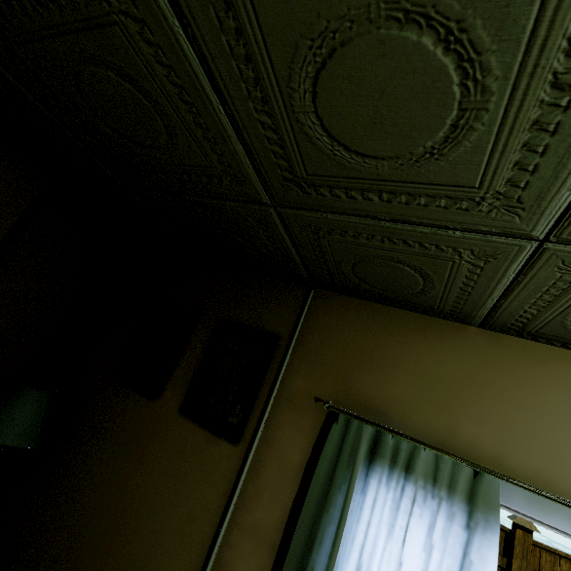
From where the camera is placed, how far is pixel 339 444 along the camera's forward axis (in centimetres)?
172

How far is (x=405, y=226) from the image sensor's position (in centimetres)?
121

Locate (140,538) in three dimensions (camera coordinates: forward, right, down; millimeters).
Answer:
(1850, -847, 1475)

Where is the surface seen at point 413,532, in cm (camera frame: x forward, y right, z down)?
(148, 59, 113)

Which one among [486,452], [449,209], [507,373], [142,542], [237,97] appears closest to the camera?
[237,97]

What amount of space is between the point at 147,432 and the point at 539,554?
608cm

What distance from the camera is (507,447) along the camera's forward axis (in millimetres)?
1552

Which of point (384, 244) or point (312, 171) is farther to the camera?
point (384, 244)

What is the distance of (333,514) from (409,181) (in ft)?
5.22

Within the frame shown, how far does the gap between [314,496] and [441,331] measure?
1.14 m

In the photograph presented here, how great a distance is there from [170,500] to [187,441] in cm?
32

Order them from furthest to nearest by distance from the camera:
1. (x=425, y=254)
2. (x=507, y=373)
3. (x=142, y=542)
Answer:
1. (x=142, y=542)
2. (x=507, y=373)
3. (x=425, y=254)

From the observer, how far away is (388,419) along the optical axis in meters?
1.74

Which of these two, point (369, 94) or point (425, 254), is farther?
point (425, 254)

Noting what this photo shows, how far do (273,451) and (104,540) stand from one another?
46.0 inches

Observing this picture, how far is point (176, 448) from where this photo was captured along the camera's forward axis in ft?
6.60

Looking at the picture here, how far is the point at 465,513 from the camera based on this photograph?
1.46m

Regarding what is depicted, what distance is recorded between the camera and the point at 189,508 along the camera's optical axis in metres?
1.84

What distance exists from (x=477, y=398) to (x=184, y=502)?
5.75 ft

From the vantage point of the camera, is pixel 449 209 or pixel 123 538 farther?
pixel 123 538

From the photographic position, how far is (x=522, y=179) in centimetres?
85

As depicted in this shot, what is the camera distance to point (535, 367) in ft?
5.42

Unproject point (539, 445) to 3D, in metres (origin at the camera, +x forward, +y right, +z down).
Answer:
(1.52, 1.20, 0.75)
